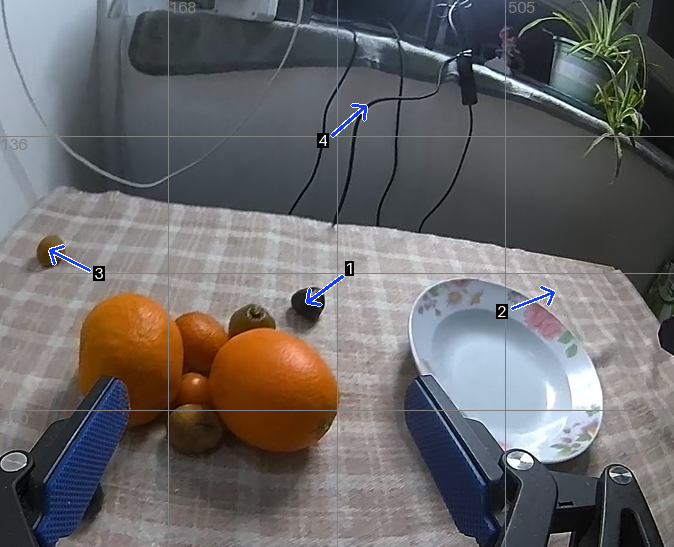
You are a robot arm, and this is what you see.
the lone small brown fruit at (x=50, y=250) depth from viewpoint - 26.6 cm
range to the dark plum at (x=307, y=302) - 29.4 cm
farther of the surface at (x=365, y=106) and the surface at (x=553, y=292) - the surface at (x=365, y=106)
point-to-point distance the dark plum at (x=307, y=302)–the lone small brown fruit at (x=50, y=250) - 22.1 cm
